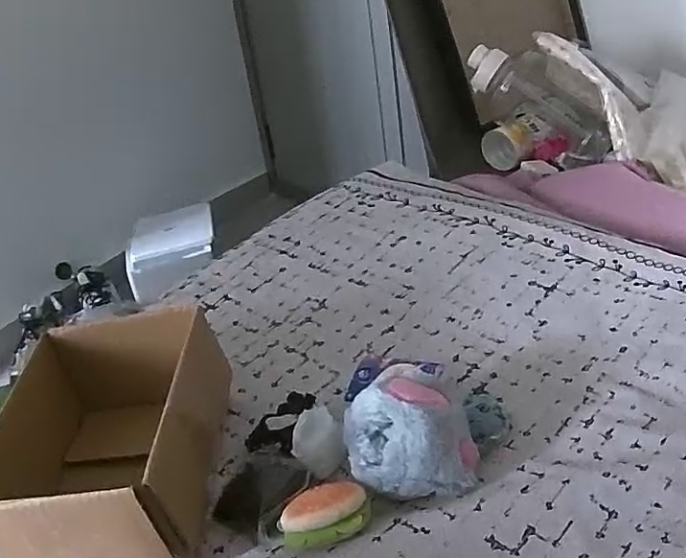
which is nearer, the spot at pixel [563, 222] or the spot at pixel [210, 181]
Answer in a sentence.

In the comparison between the spot at pixel [563, 222] and the spot at pixel [210, 181], the closer to the camera is the spot at pixel [563, 222].

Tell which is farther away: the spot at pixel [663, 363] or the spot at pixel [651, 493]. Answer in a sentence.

Looking at the spot at pixel [663, 363] and the spot at pixel [651, 493], the one further back is the spot at pixel [663, 363].

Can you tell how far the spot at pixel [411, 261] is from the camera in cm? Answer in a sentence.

From the lens, the spot at pixel [411, 261] is about 74.1 centimetres away.

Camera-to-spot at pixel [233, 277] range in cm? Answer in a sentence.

Relative to the camera, the spot at pixel [233, 277] sits at a depth of 77.3 centimetres.

